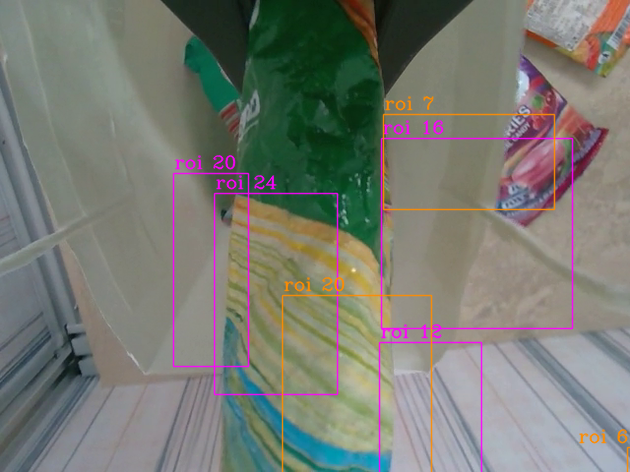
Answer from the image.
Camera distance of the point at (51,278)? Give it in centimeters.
roughly 41.9 centimetres
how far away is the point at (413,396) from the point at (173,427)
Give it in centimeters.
roughly 24.6 centimetres
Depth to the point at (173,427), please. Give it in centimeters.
roughly 38.5 centimetres
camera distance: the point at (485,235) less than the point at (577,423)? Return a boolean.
false
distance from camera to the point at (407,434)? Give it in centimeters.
roughly 35.8 centimetres
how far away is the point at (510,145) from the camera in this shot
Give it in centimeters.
roughly 36.1 centimetres
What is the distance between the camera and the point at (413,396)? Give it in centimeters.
roughly 40.1 centimetres
